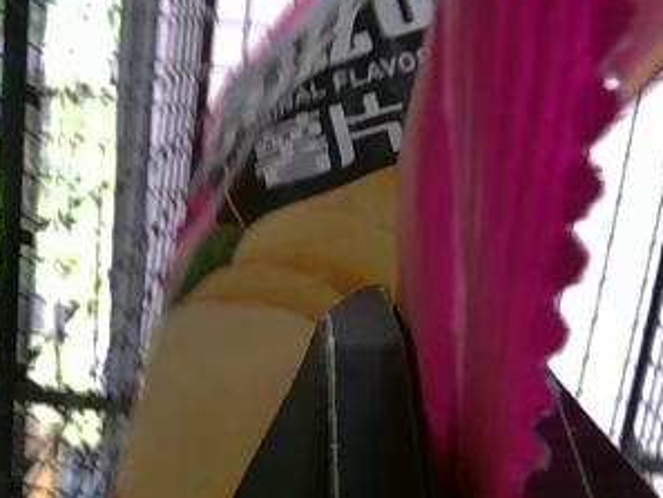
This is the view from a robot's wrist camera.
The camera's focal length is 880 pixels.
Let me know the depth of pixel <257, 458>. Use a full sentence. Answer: The z-distance from the camera to pixel <257, 458> is 0.070 meters.
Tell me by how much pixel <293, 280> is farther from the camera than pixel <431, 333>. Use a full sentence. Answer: The additional distance from the camera to pixel <293, 280>, beyond pixel <431, 333>, is 0.047 meters.
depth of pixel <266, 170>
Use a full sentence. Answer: Pixel <266, 170> has a depth from the camera of 0.140 meters.
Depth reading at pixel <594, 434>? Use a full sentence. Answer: Looking through the camera, pixel <594, 434> is about 0.076 meters away.
